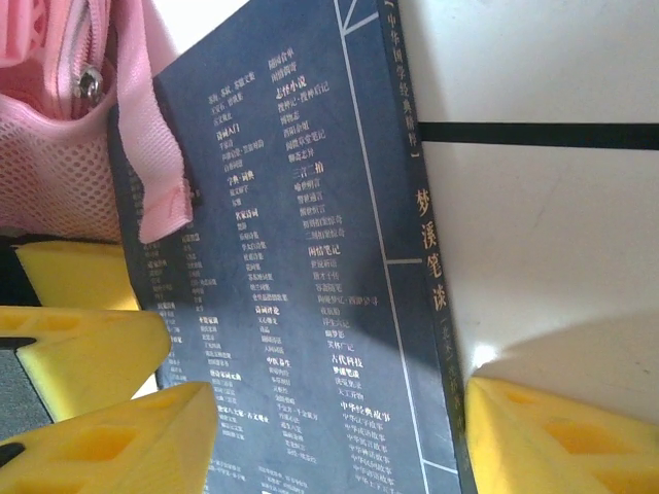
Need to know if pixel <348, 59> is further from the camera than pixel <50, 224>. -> no
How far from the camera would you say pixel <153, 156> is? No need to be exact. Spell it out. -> fourteen centimetres
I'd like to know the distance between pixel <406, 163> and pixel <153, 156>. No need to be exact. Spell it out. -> nine centimetres
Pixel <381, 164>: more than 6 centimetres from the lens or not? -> yes
